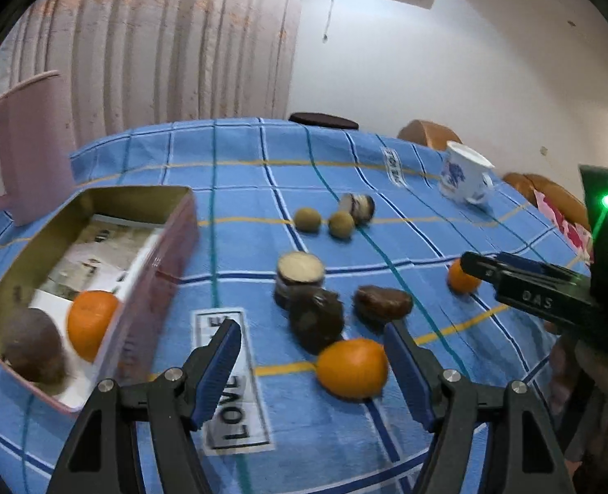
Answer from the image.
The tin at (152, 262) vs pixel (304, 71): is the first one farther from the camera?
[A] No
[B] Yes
A
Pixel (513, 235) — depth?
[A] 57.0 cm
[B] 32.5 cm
B
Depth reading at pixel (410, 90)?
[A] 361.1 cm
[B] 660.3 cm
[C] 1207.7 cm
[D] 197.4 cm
D
